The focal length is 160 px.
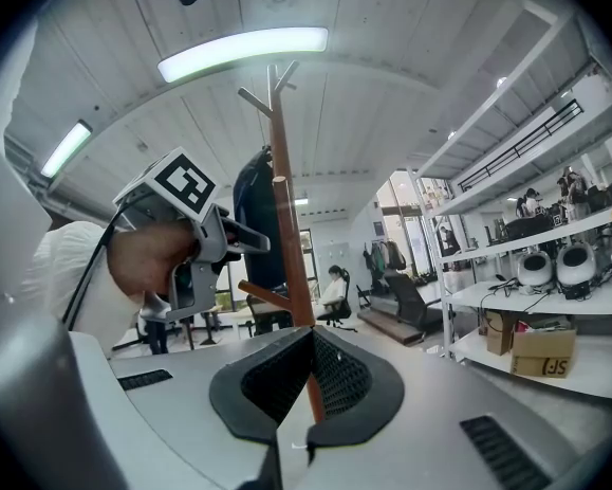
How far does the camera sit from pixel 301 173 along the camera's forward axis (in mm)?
2680

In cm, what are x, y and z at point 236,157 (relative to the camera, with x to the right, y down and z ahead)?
(-100.6, -126.4, 204.6)

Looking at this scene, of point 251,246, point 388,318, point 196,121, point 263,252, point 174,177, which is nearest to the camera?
point 174,177

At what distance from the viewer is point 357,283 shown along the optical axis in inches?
156.66

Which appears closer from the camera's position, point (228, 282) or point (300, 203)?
point (300, 203)

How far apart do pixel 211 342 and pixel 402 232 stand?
5.42 meters

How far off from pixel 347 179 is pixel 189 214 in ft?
10.16

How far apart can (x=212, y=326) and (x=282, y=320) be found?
278.8cm

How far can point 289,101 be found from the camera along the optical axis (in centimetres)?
136.2

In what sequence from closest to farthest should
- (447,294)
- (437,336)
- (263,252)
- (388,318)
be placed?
(263,252) → (447,294) → (437,336) → (388,318)

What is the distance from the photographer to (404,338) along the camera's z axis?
63.46 inches

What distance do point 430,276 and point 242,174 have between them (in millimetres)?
5272

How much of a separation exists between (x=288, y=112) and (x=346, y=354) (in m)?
2.13

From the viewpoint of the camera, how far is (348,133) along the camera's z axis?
1913mm

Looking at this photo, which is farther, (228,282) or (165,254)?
(228,282)

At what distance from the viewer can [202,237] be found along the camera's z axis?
0.14 meters

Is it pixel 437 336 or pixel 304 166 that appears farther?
pixel 304 166

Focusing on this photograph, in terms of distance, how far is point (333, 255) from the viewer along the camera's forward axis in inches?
161.40

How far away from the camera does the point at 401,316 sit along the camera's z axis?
57.98 inches

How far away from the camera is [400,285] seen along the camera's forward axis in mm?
1446

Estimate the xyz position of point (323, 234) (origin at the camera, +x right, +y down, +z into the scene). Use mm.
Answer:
(482, -285, 4245)

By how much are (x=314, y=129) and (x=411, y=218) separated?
3884 mm

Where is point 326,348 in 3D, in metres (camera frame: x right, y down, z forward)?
(0.012, 0.062, 0.084)
